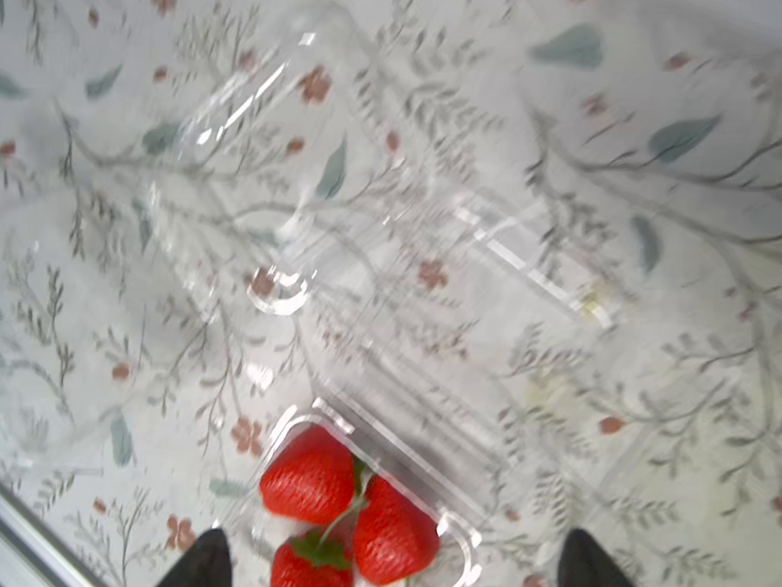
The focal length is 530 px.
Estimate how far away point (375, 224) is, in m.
0.26
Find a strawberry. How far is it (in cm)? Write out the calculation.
Position in the image: (394, 527)
Edges: (359, 516), (424, 569)
Size in the image = √((424 - 359)² + (569 - 516)²) = 84 px
Real size ≈ 3.4 cm
Distance = focal length · real size / size in the image = 530 · 3.4 / 84 = 21.5 cm
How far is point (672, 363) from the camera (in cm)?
23.3
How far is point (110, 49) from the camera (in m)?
0.28
